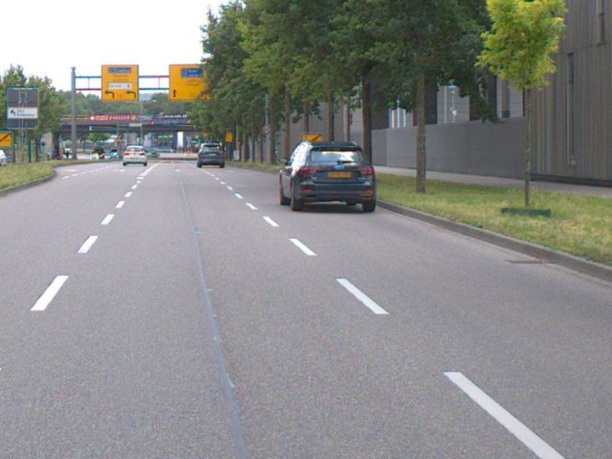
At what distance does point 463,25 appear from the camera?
113 ft

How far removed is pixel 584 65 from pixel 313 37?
29.3 ft

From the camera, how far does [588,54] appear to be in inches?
1712

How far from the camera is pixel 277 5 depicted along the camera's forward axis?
4374 cm

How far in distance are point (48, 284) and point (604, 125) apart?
1215 inches

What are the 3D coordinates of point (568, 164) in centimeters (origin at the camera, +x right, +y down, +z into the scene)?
(861, -206, 4609)

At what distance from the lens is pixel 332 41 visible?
4063cm

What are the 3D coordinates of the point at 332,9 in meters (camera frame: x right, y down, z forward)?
(0.80, -6.40, 41.98)

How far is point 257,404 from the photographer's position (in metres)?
7.84

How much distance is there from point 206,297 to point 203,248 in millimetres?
5787

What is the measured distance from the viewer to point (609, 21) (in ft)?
136

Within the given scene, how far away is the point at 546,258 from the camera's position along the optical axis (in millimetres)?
17939

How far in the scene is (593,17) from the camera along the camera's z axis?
43.0 meters

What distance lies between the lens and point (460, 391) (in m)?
8.45

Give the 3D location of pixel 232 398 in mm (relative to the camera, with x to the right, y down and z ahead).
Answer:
(-432, 940, 8109)
